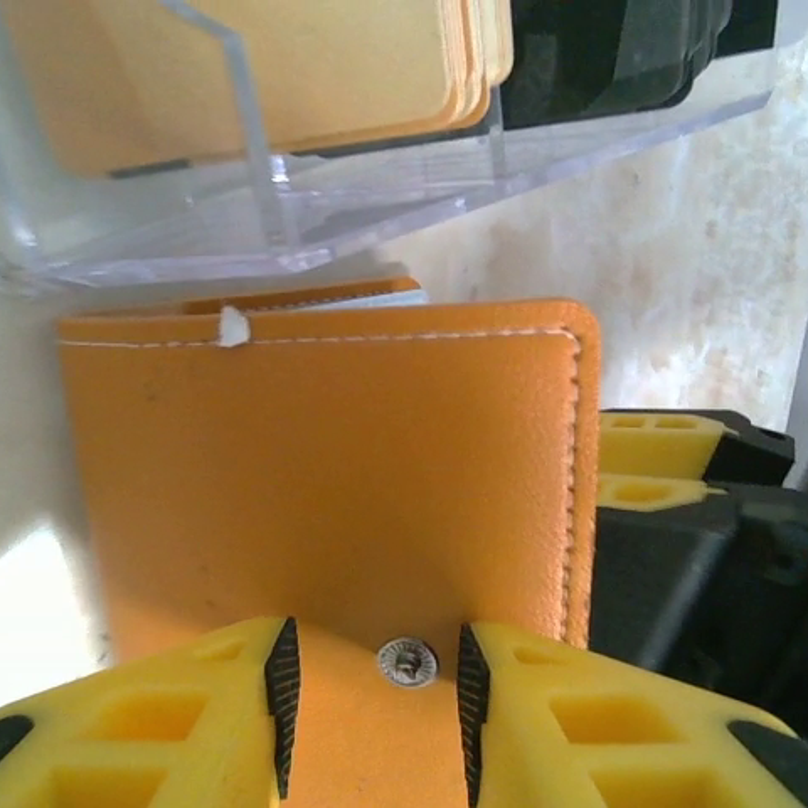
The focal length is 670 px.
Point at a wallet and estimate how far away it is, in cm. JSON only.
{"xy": [354, 467], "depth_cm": 8.7}
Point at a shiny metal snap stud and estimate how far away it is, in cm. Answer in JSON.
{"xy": [406, 660], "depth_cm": 9.4}
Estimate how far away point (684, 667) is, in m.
0.120
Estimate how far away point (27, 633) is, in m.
0.108
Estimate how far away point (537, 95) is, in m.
0.082
